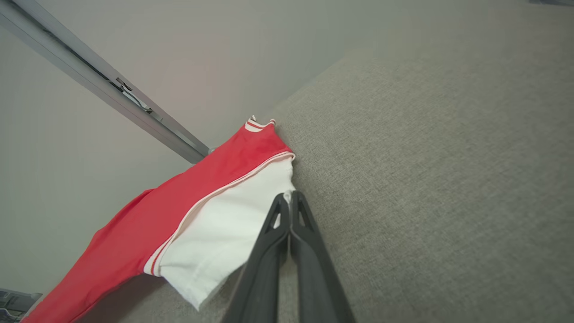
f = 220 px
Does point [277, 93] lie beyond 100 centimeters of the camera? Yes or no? No.
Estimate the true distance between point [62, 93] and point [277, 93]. Measured point to point, point [62, 93] and point [277, 93] are 46.5 centimeters apart.
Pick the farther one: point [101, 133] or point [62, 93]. Of the two, point [101, 133] and point [62, 93], the farther is point [101, 133].
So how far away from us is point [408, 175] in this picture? Point [408, 175] appears at a camera distance of 14.8 centimeters.
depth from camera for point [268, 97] Point [268, 97] appears at a camera distance of 56.6 centimeters.
